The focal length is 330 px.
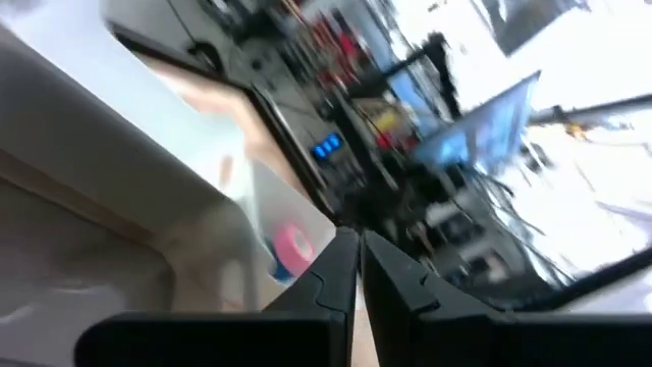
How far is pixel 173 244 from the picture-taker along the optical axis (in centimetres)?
30.6

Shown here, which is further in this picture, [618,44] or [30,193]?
[618,44]

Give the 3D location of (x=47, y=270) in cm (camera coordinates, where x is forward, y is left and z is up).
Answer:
(21.4, 18.4, -5.5)

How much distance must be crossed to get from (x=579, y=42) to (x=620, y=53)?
38.1 cm

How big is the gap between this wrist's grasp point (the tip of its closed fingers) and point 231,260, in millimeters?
211

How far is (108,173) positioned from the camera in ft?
0.795

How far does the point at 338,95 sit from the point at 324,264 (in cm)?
115.1

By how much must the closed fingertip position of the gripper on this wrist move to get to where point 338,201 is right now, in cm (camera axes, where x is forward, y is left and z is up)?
(71.0, -1.4, -1.7)

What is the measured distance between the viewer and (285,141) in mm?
786

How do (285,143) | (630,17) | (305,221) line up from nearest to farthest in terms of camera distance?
(305,221), (285,143), (630,17)

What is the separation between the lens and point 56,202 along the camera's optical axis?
0.245 m

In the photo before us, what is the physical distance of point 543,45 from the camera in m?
3.561

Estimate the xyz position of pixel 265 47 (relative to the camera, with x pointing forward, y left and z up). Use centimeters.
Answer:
(343.7, 66.4, 145.8)

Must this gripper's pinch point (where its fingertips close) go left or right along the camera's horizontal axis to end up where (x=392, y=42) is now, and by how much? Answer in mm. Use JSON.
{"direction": "right", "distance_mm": 760}

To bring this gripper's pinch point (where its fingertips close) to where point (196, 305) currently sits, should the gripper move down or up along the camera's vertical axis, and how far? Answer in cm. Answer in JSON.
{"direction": "down", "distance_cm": 8.1}

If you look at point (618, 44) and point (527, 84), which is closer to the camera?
point (527, 84)

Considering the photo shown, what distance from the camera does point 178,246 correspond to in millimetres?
307

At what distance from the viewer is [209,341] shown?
0.117 feet

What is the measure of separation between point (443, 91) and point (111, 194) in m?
1.248

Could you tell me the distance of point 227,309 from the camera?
28.9 cm

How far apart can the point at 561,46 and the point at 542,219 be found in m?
1.870

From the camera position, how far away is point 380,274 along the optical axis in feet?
0.264

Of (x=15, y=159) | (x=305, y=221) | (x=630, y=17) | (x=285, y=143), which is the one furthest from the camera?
(x=630, y=17)

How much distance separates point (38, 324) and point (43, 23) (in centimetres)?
21.5

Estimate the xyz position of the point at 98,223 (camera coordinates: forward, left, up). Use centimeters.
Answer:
(26.5, 18.7, -3.0)

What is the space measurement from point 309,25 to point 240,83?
376.8 cm
